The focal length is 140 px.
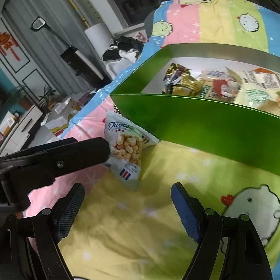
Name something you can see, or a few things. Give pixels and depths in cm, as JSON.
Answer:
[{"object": "green box", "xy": [218, 134], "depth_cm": 11.0}, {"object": "bag", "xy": [127, 149], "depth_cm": 13.9}]

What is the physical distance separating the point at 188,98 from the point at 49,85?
235.3 cm

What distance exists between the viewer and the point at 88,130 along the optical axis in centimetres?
22.8

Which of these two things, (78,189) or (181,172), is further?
(181,172)

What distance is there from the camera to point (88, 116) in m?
0.256

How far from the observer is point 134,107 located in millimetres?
148

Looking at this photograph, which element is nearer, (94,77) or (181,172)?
(181,172)

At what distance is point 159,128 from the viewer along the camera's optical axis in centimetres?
15.7

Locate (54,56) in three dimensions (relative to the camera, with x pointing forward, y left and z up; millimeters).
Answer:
(1245, 1064, 1105)

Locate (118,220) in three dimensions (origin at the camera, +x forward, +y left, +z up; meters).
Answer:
(0.125, 0.022, -0.085)

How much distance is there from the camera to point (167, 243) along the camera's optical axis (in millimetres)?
95

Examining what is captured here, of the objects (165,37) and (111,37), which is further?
(111,37)

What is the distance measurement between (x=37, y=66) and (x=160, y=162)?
238.1 centimetres

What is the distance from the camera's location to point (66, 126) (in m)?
0.771

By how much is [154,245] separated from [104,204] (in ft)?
0.245

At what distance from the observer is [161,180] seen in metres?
0.143

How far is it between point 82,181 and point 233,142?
0.618 ft

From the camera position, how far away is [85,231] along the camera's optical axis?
120 mm
